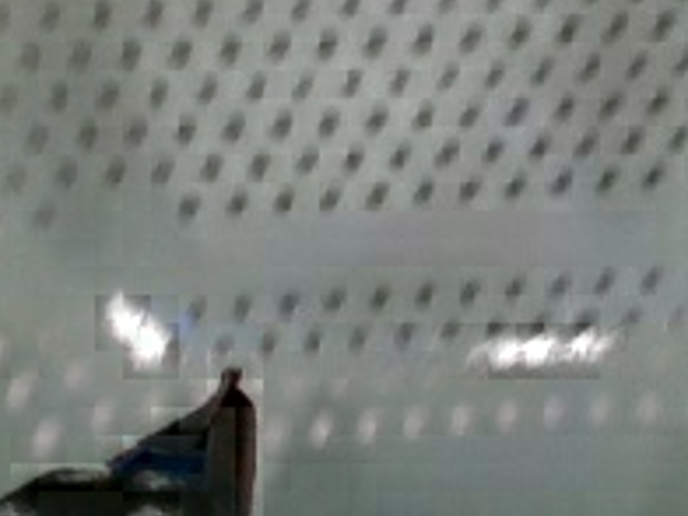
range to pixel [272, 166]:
8 inches.
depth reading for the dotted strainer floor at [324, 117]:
8 inches.
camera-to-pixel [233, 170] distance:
8 inches.
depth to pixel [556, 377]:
9 inches.
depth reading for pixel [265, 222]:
8 inches.
